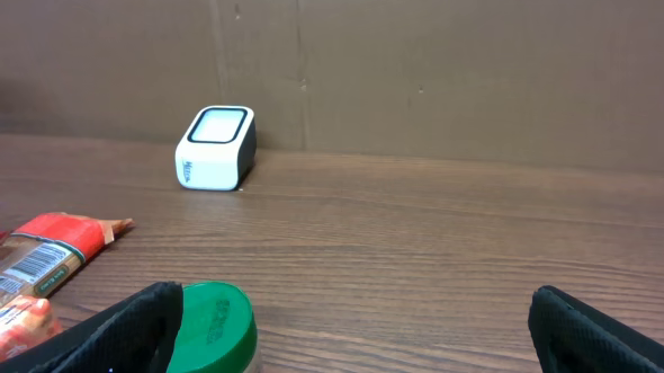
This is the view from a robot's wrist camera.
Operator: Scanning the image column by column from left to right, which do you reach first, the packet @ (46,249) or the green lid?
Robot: The packet
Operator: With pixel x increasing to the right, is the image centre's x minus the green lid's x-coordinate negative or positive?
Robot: Positive
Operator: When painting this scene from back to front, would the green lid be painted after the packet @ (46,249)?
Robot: Yes
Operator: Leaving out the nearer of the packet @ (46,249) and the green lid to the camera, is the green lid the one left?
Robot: No
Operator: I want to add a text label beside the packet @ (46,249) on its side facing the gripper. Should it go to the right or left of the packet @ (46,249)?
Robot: Right
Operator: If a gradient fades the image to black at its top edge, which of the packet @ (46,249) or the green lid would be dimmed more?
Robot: The packet
